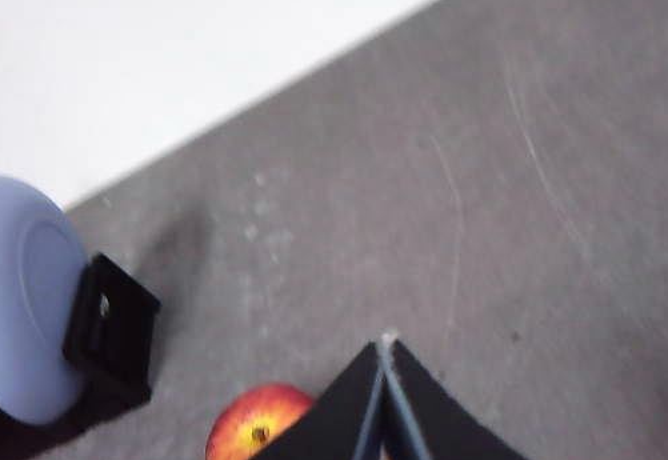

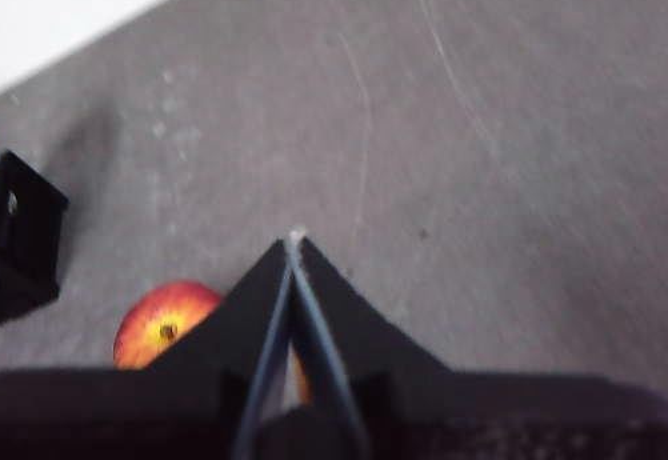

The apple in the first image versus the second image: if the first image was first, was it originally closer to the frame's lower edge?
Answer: yes
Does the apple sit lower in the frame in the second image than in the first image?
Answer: no
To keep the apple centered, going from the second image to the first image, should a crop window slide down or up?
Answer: down
